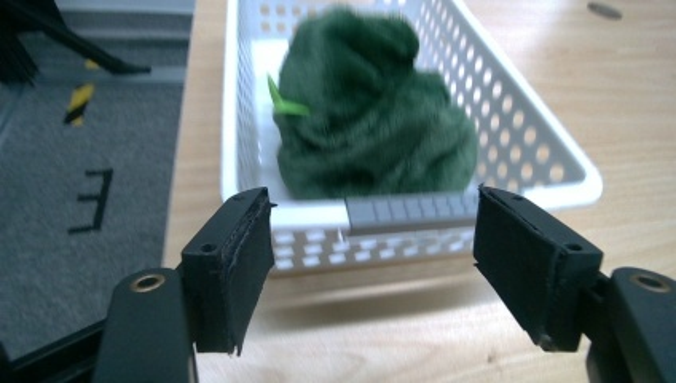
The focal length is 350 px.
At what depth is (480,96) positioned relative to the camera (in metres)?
0.239

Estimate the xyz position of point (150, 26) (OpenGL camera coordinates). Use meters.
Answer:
(-0.730, 0.644, -1.336)

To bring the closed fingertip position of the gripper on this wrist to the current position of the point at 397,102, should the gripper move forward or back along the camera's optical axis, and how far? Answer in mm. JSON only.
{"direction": "forward", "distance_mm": 65}

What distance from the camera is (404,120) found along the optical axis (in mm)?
177

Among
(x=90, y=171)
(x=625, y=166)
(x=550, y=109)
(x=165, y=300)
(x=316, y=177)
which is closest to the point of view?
(x=165, y=300)

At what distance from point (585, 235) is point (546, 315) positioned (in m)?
0.209

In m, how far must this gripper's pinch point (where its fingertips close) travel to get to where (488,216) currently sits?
0.037

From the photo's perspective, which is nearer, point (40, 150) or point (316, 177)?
point (316, 177)

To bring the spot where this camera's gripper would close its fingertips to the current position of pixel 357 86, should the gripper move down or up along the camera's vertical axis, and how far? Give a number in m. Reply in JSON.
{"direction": "up", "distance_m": 0.062}

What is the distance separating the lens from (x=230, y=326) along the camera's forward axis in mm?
70

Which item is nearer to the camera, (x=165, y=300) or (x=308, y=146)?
(x=165, y=300)

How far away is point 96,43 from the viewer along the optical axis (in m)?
1.239

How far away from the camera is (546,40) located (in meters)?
0.410

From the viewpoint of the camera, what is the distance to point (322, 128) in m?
0.180

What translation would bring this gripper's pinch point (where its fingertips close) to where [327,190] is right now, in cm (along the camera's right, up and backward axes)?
(-1.6, 0.8, -8.7)

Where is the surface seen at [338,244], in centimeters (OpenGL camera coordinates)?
(0.0, -2.6, -17.1)

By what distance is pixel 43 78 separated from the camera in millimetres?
1109

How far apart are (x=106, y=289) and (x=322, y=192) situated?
0.776 m

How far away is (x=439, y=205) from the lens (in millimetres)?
141

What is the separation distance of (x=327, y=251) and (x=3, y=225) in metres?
1.009

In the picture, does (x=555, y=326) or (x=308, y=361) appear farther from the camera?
(x=308, y=361)

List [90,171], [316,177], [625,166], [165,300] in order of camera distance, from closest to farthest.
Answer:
1. [165,300]
2. [316,177]
3. [625,166]
4. [90,171]

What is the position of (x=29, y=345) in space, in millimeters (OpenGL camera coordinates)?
(-606, -301, -675)

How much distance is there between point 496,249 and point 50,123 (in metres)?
1.293

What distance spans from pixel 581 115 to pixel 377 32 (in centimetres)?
25.3

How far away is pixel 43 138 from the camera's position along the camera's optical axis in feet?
3.194

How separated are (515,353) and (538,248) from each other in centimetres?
14.2
